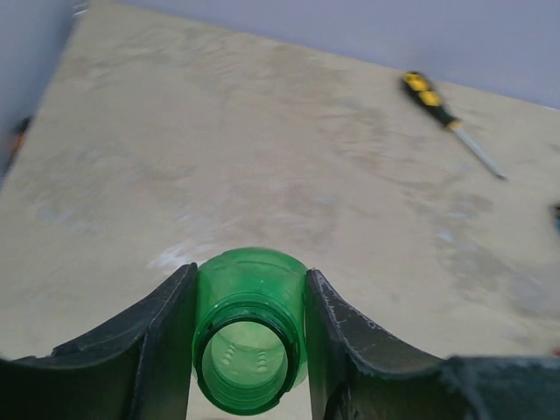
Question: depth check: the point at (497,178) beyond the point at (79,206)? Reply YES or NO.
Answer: YES

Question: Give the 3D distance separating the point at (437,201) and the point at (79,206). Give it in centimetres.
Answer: Roughly 44.4 cm.

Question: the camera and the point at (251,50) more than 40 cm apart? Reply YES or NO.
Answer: YES

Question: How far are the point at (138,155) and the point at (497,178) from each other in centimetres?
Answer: Straight line: 47.7 cm.

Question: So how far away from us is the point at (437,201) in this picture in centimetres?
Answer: That's 49.7 cm.

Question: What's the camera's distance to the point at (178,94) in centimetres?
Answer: Estimated at 49.3 cm.

